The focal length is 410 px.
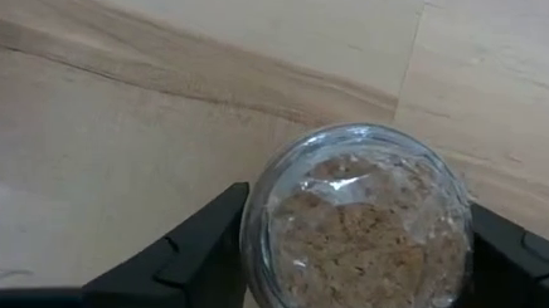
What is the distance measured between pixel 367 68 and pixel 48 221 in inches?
4.08

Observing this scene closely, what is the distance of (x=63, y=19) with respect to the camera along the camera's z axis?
0.408 feet

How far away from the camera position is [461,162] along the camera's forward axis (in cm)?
12.3

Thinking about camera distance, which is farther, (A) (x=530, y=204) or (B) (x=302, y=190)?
(A) (x=530, y=204)

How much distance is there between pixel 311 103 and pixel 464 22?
56 mm

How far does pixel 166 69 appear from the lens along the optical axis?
124 mm

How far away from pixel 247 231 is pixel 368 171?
0.084 ft

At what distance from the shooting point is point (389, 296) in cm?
6.1

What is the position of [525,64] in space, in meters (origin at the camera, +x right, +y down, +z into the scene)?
(0.081, -0.029, 0.125)

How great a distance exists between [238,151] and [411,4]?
0.07m

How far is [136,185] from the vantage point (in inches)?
4.82

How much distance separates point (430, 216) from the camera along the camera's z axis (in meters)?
0.06

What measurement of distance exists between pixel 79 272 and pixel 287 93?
7.9 cm

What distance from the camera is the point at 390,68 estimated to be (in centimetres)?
12.5

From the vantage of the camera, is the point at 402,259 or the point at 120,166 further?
the point at 120,166

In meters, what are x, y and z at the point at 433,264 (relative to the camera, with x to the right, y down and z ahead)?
(0.024, 0.017, 0.061)

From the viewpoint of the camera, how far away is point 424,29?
125 mm

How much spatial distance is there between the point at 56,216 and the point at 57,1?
64 millimetres

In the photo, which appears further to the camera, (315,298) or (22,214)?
(22,214)

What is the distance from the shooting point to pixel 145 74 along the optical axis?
4.88 inches

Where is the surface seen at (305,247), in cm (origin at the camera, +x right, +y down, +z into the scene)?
(0.5, 1.4, 6.3)
